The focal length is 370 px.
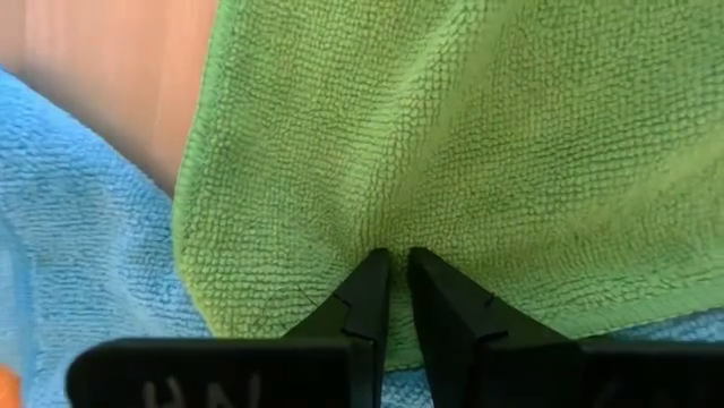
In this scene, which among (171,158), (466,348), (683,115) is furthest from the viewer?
(171,158)

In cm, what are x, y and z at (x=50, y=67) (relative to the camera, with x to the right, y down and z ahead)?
(-9.2, -4.1, 10.6)

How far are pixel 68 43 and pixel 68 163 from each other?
0.035 metres

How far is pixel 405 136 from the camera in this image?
0.092 metres

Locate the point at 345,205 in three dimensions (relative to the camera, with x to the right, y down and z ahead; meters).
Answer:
(-0.005, -0.001, 0.102)

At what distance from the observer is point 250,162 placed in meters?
0.102

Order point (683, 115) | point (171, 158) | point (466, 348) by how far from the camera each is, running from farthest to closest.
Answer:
point (171, 158)
point (683, 115)
point (466, 348)

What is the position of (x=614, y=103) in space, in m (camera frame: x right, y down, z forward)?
(0.060, -0.025, 0.088)

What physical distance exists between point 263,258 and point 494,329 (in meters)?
0.065

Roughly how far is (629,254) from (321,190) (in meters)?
0.083

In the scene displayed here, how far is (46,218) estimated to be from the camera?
10.7cm

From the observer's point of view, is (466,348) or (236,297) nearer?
(466,348)

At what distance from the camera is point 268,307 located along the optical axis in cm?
10.1

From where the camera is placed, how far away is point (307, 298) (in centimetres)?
10.3

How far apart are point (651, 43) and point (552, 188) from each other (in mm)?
39

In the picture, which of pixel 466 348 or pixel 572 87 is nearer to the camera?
pixel 466 348

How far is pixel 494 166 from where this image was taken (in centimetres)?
9.5

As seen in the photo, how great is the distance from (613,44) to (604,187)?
1.31 inches

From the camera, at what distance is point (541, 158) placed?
9.3 centimetres

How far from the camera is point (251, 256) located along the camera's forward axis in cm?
10.2

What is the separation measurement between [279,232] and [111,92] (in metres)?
0.064

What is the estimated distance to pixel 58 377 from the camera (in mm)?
109
